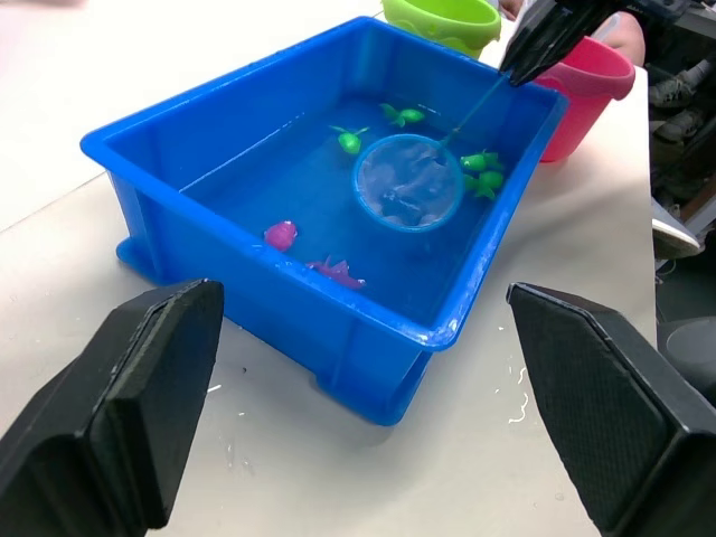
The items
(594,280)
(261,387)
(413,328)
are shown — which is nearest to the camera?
(413,328)

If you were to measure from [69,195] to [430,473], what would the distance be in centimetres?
28.8

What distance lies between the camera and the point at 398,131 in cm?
39.6

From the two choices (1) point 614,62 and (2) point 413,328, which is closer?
(2) point 413,328

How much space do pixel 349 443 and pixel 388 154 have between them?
0.636 ft

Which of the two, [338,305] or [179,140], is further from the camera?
[179,140]

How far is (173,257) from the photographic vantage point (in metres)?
0.23

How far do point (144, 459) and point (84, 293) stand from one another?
224 millimetres

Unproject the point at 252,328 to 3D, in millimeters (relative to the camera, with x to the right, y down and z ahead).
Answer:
(-55, 32, 234)

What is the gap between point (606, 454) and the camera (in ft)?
0.21

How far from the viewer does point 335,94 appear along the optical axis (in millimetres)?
384

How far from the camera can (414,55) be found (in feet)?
1.26

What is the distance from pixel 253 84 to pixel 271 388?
0.608 feet

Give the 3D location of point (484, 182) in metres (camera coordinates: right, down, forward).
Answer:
(0.103, -0.068, 0.350)

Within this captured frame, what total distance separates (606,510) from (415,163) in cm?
27.4

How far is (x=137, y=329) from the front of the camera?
0.07 m

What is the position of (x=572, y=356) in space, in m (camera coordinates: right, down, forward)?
(0.037, 0.015, 0.074)

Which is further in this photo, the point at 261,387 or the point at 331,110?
the point at 331,110

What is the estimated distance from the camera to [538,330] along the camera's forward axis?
0.282 ft

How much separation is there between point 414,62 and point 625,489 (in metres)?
0.39

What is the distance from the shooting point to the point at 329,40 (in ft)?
1.10

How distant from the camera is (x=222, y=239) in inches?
7.19

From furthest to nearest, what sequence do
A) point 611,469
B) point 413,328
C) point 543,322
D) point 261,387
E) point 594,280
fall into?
point 594,280 → point 261,387 → point 413,328 → point 543,322 → point 611,469
